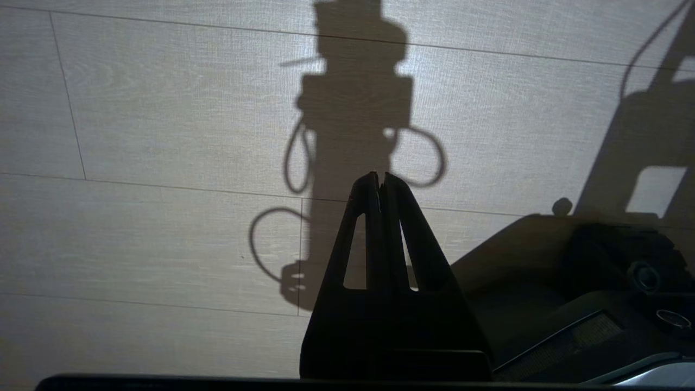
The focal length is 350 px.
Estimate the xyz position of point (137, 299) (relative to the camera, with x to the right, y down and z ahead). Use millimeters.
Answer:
(-321, 153, 536)

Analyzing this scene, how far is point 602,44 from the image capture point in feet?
1.281

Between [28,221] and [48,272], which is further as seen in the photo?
[48,272]

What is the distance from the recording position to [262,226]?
481 mm

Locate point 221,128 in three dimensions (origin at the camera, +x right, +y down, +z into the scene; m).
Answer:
(-0.155, -0.087, 0.431)

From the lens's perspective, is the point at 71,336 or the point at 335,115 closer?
the point at 335,115

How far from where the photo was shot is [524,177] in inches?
17.76

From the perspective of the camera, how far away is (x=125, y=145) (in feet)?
1.448

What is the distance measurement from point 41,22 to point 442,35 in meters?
0.445

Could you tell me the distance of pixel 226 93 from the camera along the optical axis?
41.5cm

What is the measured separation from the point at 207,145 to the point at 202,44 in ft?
0.381

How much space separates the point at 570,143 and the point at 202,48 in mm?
453

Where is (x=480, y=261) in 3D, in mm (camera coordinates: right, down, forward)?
(187, 87, 498)

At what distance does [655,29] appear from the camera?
15.12 inches

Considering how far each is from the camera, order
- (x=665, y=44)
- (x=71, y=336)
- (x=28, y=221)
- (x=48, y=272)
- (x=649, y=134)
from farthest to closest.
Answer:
(x=71, y=336)
(x=48, y=272)
(x=28, y=221)
(x=649, y=134)
(x=665, y=44)

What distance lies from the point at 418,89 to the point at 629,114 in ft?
0.840

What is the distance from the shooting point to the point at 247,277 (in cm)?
51.4

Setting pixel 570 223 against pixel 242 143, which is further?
pixel 570 223

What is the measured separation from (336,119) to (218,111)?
0.467 feet

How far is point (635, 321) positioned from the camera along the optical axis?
27.7cm

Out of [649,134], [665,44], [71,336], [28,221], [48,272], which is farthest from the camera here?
[71,336]

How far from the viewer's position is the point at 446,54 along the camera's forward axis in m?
0.397

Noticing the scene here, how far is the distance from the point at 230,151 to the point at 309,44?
161mm
